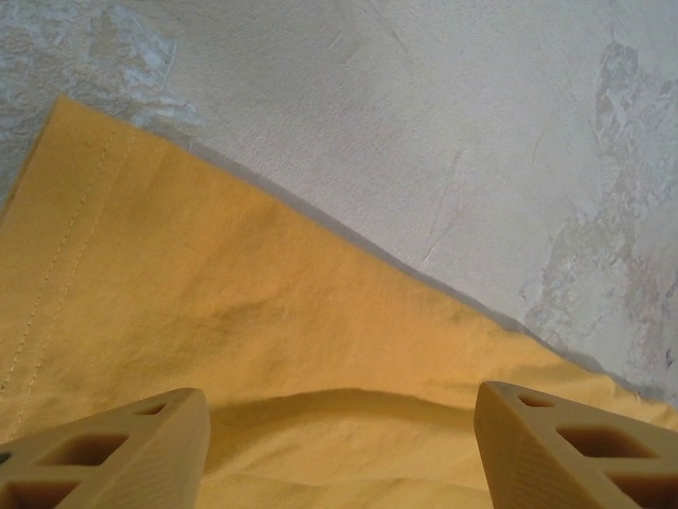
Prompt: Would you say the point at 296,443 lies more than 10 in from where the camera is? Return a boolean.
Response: false

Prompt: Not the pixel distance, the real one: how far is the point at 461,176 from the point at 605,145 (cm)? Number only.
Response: 16

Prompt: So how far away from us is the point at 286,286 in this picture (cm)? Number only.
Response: 17

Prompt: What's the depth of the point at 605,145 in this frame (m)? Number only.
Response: 0.31

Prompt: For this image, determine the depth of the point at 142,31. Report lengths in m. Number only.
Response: 0.14

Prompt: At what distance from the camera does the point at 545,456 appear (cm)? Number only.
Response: 6

